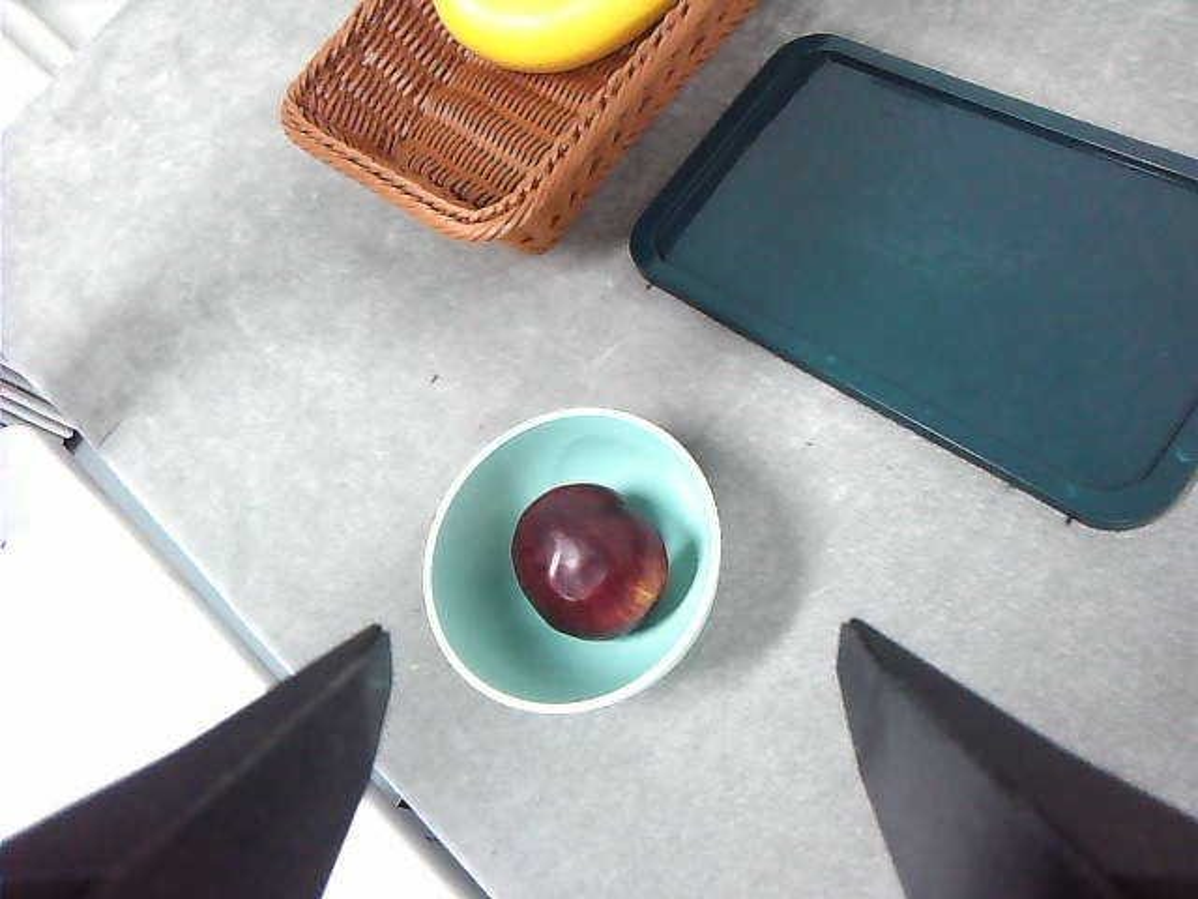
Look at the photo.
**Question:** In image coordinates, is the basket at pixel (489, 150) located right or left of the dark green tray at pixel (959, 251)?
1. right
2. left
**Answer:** 2

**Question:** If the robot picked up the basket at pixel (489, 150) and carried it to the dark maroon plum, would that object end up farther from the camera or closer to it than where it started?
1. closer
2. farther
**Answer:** 1

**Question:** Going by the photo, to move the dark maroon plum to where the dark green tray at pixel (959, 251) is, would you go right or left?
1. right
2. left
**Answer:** 1

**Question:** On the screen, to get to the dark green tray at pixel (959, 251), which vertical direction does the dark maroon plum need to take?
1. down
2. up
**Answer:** 2

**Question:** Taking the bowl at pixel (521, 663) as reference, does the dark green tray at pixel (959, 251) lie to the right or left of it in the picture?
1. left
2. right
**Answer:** 2

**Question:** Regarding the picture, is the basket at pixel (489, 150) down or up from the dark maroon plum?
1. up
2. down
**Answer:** 1

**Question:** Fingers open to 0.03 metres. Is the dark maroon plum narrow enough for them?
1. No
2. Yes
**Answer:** 1

